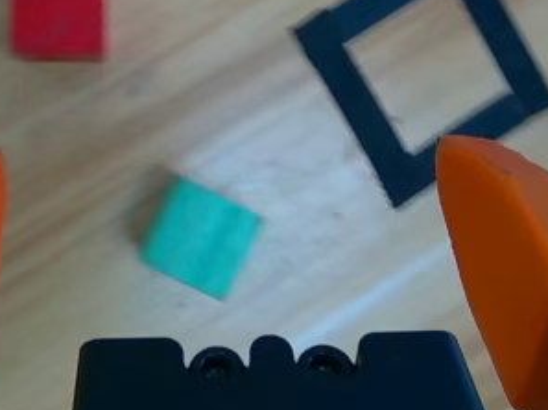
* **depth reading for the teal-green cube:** 31 cm
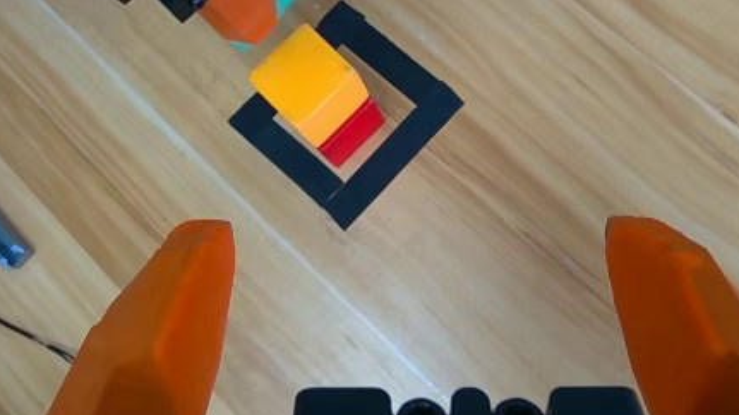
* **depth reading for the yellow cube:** 32 cm
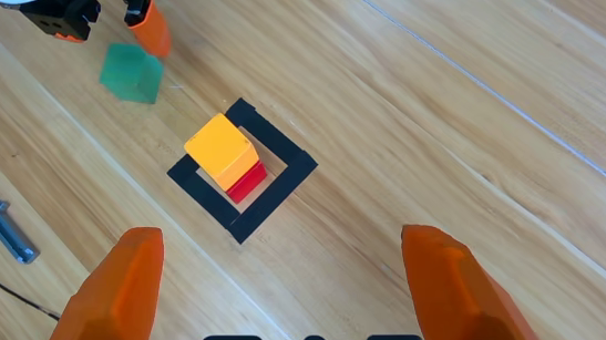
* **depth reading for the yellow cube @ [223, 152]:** 33 cm
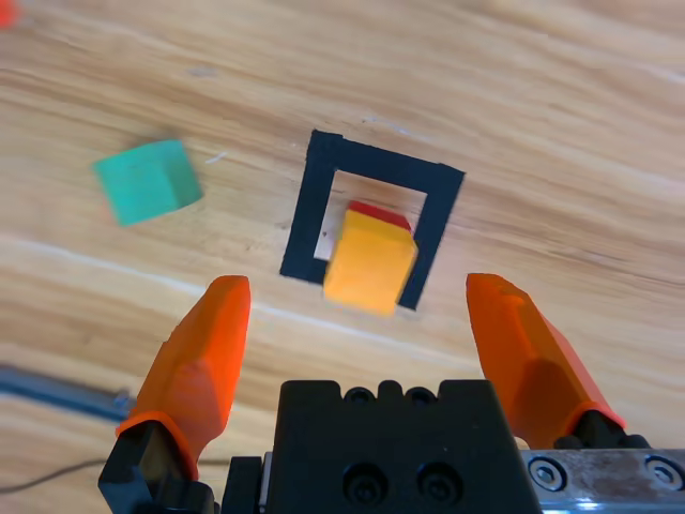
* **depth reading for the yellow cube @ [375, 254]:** 21 cm
